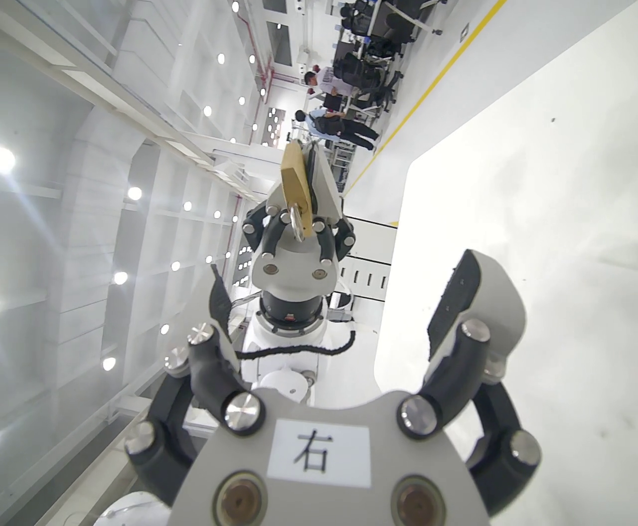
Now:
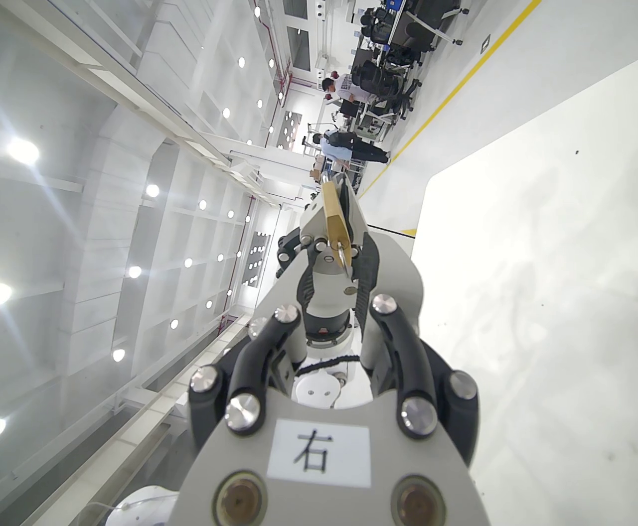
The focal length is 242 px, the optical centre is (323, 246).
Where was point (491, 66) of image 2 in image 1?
[470, 55]
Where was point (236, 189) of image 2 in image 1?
[221, 189]
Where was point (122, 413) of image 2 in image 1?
[116, 422]
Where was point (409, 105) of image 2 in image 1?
[392, 97]
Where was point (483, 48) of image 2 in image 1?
[462, 36]
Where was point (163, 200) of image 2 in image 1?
[146, 203]
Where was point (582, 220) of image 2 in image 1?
[560, 189]
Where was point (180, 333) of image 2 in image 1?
[171, 338]
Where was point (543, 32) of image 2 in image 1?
[520, 18]
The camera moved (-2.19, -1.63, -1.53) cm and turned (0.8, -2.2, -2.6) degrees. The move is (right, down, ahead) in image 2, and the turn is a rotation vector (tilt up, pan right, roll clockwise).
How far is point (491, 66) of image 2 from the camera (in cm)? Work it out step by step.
In image 1: (470, 55)
Lens distortion: too large to triangulate
Depth ≈ 190.8 cm
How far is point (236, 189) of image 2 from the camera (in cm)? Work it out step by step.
In image 1: (221, 189)
Lens distortion: small
Corrected for the turn = (221, 189) rotated by (-0.8, 2.2, 2.6) degrees = (235, 189)
Parallax in x = 235 - 236 = -1 px, too small to triangulate
Depth ≈ 726.7 cm
